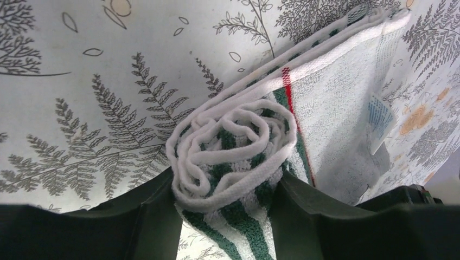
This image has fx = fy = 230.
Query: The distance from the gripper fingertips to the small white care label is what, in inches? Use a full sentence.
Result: From the end effector fingertips to the small white care label it is 5.6 inches.
